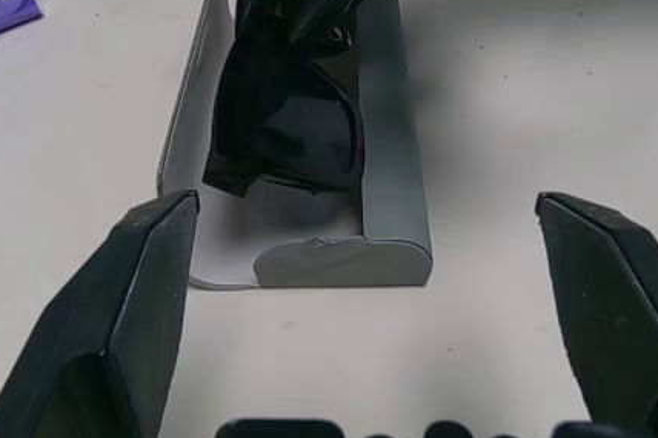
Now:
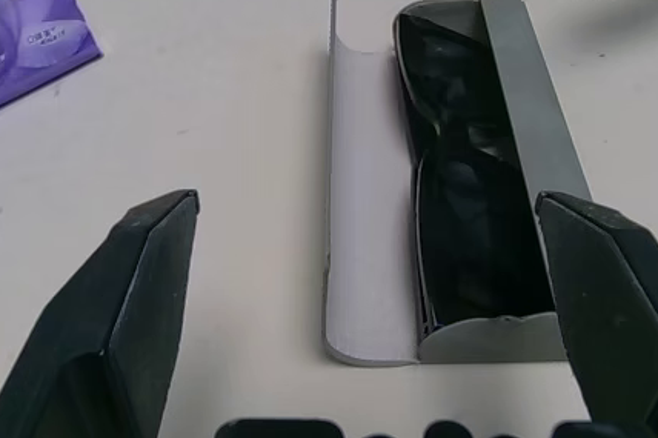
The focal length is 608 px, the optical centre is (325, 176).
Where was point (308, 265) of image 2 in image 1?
hidden
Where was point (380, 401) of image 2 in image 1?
[222, 311]
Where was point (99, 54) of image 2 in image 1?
[39, 14]
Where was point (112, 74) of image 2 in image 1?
[51, 34]
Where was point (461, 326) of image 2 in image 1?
[284, 247]
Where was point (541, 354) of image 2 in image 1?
[367, 278]
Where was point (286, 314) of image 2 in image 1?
hidden
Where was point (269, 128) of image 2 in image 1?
[179, 88]
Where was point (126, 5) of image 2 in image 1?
out of view
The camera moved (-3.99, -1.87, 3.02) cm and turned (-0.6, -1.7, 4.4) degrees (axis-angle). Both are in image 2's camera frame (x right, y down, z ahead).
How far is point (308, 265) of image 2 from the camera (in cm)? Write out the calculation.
Same point in image 1: hidden, so can't triangulate
Depth by eye ≈ 20.5 cm
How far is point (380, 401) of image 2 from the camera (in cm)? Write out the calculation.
Same point in image 1: (222, 311)
Lens distortion: small
Without the rotation = (222, 311) rotated by (0.6, 1.7, -4.4) degrees = (251, 311)
Shift in x = 251 - 380 = -129 px
Pixels from centre = 251 - 325 = -74 px
Depth = (focal length · move right - pixels from centre · move ahead) / shift = (608 · (-3.99) - (-74) · 3.02) / (-129) = (-2425.92 - (-223.48)) / (-129) = -2202.44 / (-129) = 17.1 cm
